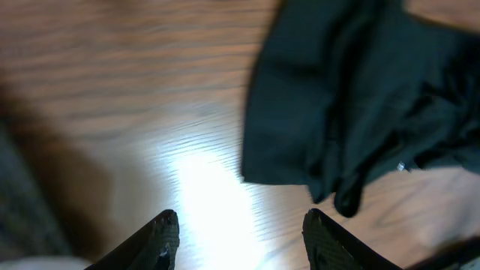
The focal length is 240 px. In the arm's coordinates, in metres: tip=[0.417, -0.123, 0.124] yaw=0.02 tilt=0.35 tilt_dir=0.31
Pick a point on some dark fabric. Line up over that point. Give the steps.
Dark fabric: pixel (362, 100)
Where the gripper would land: (190, 123)
Gap right in the picture ≈ 0.156 m
Gap up in the picture ≈ 0.017 m
Picture right, in the arm's axes = (cos(yaw), sin(yaw)) = (cos(0.02), sin(0.02)) = (1.000, 0.020)
Picture up, in the arm's axes = (-sin(yaw), cos(yaw)) = (-0.020, 1.000)
Move = gap right × picture right + gap up × picture up = 0.156 × (1.000, 0.020) + 0.017 × (-0.020, 1.000) = (0.156, 0.020) m
New position = tip + move = (0.417, -0.123) + (0.156, 0.020) = (0.573, -0.103) m
Distance to move = √(0.156² + 0.020²) = 0.157 m
Lined up before the move (within 0.02 m)? 0.157 ≥ 0.02, so no
